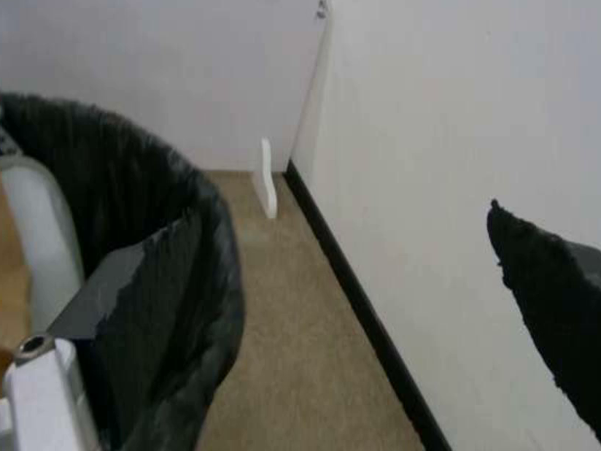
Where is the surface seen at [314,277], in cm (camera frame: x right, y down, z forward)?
(3.6, 9.7, 88.5)

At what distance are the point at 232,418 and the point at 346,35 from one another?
2.227 ft

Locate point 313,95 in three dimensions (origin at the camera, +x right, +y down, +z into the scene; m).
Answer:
(0.038, -0.271, 0.987)

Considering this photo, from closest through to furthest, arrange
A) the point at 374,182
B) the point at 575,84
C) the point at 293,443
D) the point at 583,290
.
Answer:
the point at 583,290, the point at 575,84, the point at 293,443, the point at 374,182

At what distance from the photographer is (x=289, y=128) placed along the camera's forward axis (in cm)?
105.8

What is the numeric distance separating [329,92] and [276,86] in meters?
0.151

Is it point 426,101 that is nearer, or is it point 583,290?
point 583,290

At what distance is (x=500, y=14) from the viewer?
1.818 ft

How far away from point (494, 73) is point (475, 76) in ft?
0.107

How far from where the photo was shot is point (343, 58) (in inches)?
34.27

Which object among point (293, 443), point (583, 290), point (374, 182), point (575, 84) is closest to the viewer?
point (583, 290)

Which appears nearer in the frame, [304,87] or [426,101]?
[426,101]

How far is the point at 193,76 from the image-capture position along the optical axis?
2.810 ft

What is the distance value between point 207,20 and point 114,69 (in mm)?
213

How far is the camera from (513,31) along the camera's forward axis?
541mm

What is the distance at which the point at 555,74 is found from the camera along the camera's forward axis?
498 millimetres

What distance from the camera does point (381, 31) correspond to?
763mm

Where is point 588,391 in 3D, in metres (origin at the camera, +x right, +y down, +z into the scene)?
(0.070, 0.030, 0.082)

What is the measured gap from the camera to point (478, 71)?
594mm

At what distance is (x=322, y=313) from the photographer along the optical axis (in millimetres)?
820

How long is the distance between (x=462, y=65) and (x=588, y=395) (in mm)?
627

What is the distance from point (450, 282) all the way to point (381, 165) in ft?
0.812

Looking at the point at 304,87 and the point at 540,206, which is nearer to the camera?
the point at 540,206
